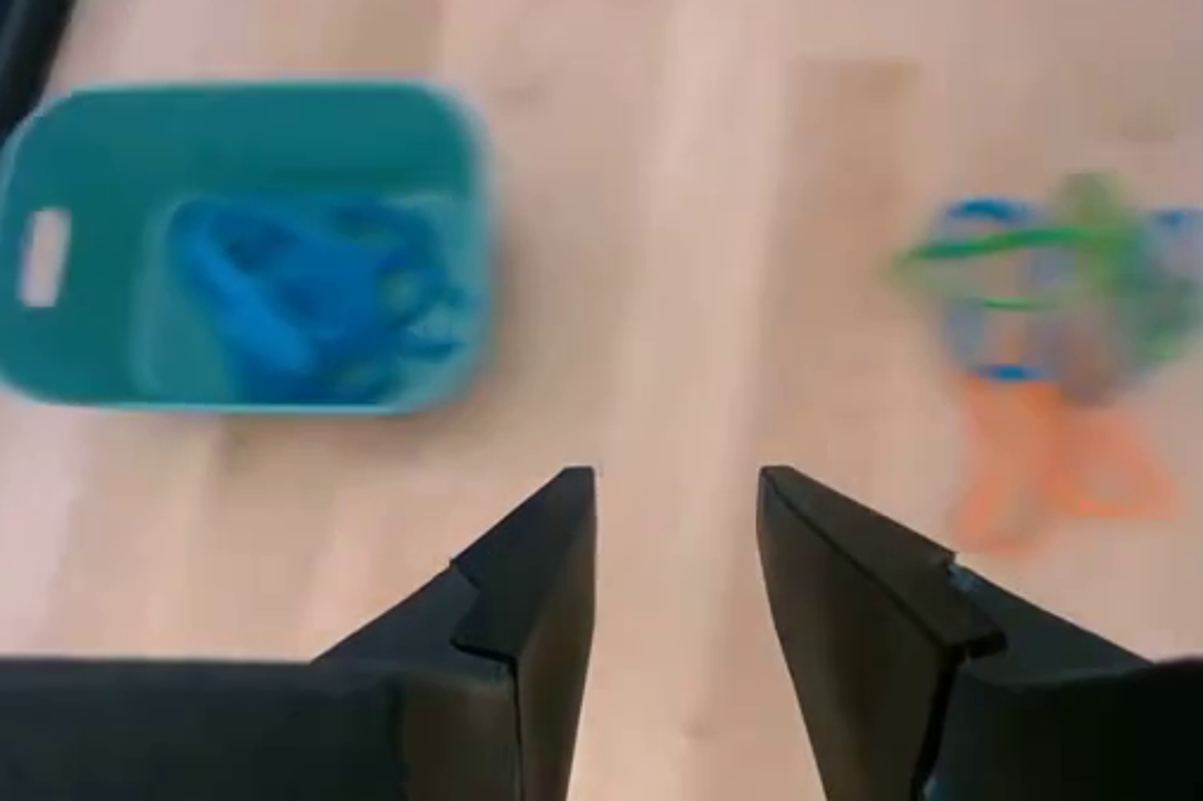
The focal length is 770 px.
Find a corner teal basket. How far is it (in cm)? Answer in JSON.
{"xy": [120, 150], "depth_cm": 26.7}
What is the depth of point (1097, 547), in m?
0.26
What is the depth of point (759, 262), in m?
0.28
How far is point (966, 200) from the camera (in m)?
0.29
